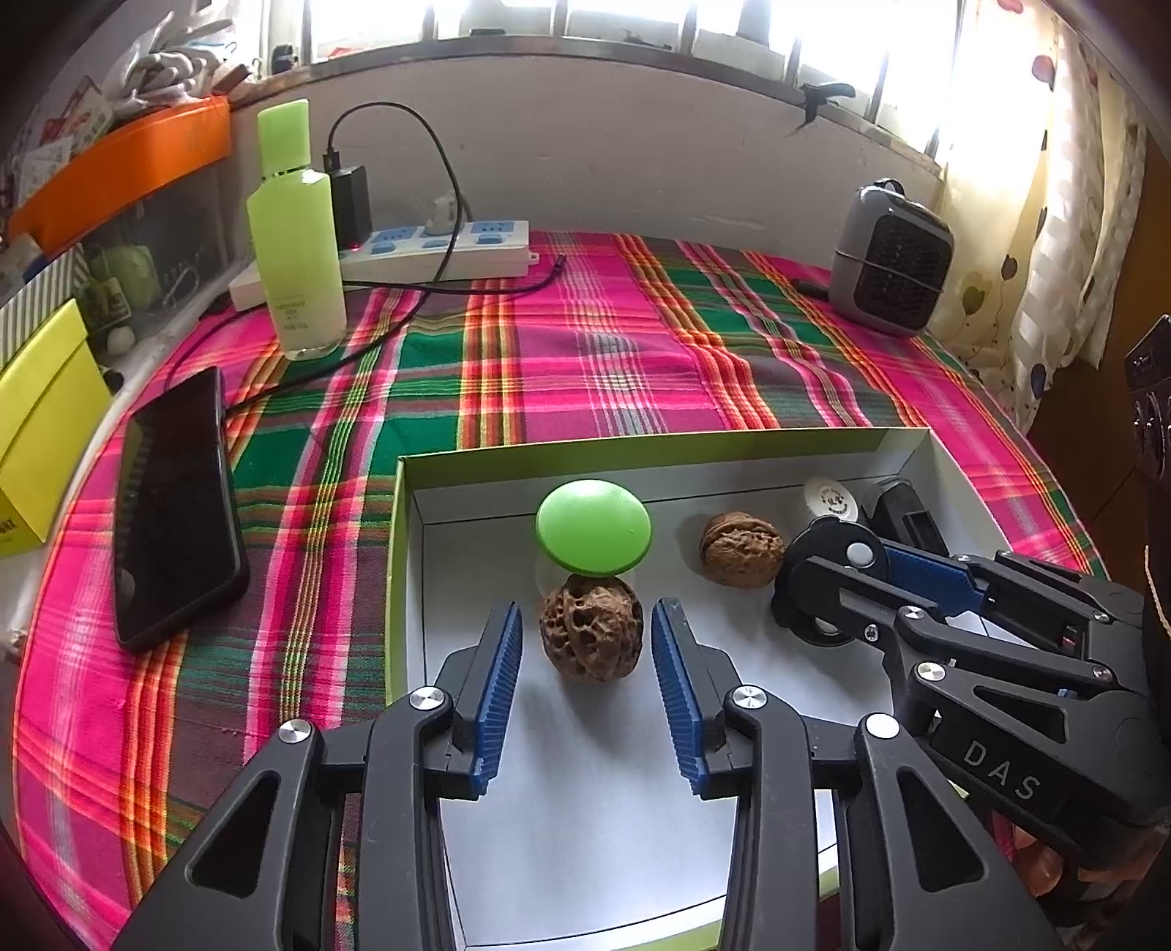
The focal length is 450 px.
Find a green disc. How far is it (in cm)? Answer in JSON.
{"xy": [593, 525], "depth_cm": 12.6}
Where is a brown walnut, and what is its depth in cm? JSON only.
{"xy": [593, 635], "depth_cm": 11.2}
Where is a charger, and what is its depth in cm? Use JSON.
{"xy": [351, 208], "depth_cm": 25.2}
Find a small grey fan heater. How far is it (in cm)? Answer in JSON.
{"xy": [888, 256], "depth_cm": 27.7}
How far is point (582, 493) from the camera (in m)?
0.133
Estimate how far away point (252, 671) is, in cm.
11.3
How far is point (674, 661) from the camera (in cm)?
9.0
